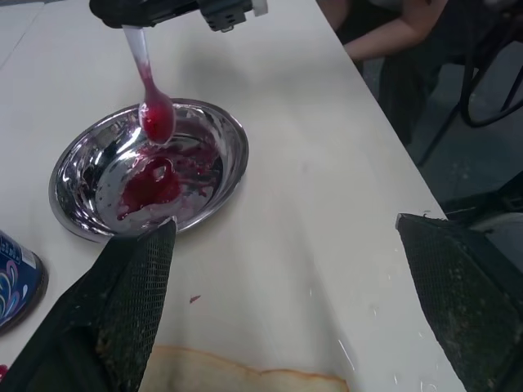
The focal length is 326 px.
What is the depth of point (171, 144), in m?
0.262
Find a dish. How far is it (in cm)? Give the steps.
Pixel: (221, 135)
Opposite edges: (50, 180), (247, 157)
Span in pixels = sqrt((247 - 50)**2 + (180 - 157)**2) = 198 px
Real span ~ 13.7 cm
Depth = focal length * real span / span in pixels = 326 * 13.7 / 198 = 22.6 cm
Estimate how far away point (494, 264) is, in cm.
6.6
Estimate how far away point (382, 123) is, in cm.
26.9
